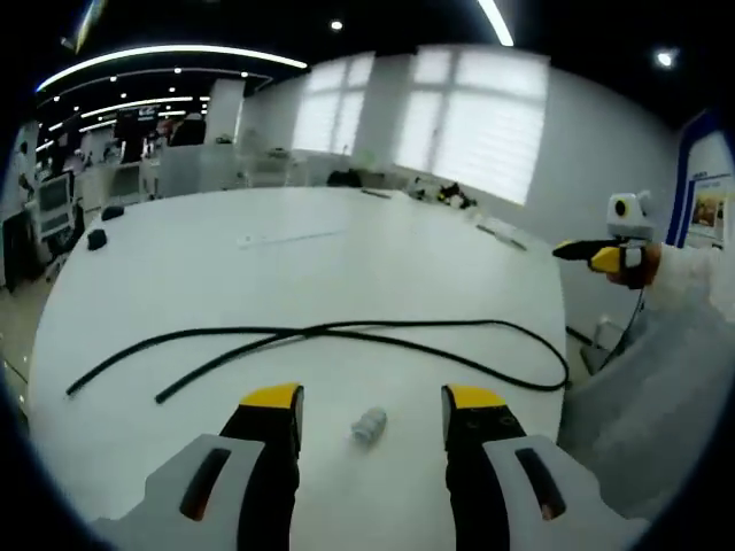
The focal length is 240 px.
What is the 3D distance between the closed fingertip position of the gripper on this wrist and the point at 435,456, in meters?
0.125

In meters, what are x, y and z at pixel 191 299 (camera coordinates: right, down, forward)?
(-0.251, 0.031, 0.272)

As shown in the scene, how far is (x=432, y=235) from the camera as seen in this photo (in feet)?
2.579

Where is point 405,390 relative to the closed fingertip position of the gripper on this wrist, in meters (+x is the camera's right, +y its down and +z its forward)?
(0.034, 0.061, 0.116)

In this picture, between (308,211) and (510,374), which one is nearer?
(510,374)

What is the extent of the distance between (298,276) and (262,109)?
5562 millimetres

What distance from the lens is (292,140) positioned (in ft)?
11.814

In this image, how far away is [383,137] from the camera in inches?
101.72

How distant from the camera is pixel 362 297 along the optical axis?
0.373m

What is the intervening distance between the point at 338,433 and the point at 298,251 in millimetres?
366

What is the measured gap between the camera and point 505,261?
2.437ft

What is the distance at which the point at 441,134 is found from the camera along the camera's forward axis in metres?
2.155

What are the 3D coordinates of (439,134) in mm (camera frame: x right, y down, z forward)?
(729, -1498, 2173)

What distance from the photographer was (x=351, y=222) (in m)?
0.731

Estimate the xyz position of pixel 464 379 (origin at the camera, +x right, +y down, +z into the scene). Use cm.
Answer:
(11.3, 12.3, 25.6)

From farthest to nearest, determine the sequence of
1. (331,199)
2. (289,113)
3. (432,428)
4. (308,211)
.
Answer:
(289,113) → (331,199) → (308,211) → (432,428)

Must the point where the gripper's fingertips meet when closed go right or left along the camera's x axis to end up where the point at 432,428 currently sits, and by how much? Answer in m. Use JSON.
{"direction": "right", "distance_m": 0.056}

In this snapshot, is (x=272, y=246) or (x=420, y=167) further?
(x=420, y=167)

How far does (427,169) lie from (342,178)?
1.278 meters

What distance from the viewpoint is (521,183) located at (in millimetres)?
1802

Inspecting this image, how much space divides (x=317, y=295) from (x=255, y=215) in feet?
1.429

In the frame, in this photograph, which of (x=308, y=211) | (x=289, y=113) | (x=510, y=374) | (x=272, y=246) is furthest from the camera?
(x=289, y=113)

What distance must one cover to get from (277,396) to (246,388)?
0.453 feet

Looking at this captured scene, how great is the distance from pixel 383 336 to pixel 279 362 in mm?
128

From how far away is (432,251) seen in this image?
636 mm

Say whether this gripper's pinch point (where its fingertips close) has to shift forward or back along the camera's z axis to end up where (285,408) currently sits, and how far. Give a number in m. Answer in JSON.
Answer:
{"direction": "back", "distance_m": 0.033}

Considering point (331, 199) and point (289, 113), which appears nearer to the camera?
point (331, 199)
